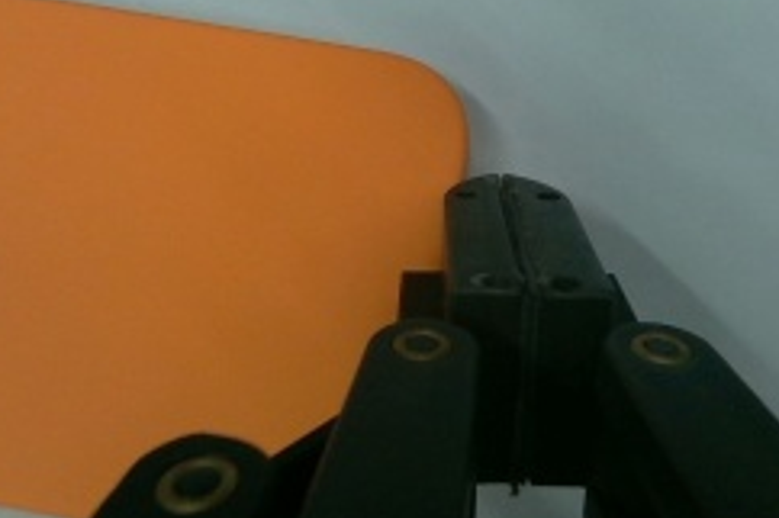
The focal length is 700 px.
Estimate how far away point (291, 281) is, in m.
0.096
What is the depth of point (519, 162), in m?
0.119
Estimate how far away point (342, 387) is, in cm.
9.3
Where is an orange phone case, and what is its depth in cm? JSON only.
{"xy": [98, 204], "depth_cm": 9.8}
